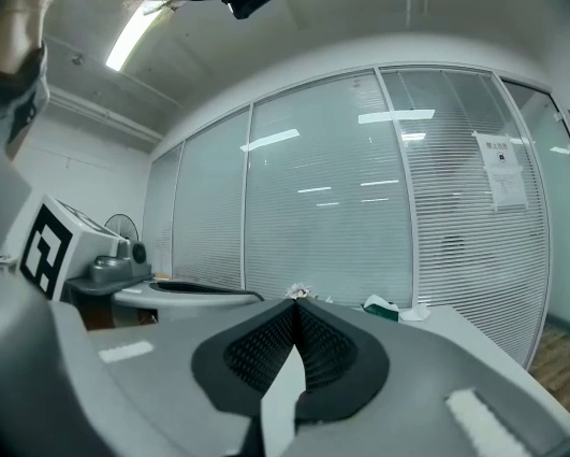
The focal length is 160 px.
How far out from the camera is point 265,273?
41.81 inches

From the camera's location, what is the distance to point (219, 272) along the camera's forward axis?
125.5 centimetres

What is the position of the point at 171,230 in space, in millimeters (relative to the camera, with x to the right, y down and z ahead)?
(-1294, 36, 1658)

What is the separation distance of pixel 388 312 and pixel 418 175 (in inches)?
27.83

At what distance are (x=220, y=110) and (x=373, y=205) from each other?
5.827 ft

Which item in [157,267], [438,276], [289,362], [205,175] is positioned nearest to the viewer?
[289,362]

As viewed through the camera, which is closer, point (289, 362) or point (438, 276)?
point (289, 362)

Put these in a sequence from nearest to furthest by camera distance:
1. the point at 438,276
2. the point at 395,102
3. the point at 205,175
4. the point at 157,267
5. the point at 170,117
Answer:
the point at 438,276 → the point at 395,102 → the point at 205,175 → the point at 157,267 → the point at 170,117

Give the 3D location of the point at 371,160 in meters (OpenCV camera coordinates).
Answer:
(0.493, -0.385, 0.804)

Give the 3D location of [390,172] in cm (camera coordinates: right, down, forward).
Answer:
(57.6, -30.4, 75.7)

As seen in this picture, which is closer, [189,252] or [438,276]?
[438,276]

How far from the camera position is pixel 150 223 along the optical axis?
6.481 ft

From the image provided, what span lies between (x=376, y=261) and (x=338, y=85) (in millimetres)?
1245

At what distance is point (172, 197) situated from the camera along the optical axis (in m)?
1.709

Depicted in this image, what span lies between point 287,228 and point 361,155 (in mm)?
632

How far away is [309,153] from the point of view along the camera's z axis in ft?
3.210

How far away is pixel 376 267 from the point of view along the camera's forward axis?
76.9 cm

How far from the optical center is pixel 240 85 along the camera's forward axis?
4.483 feet

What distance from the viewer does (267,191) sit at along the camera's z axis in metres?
1.098

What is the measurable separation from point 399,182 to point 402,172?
59 mm

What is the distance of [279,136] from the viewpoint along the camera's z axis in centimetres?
109.4

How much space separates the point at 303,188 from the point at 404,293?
82.6 cm

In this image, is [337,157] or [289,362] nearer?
[289,362]
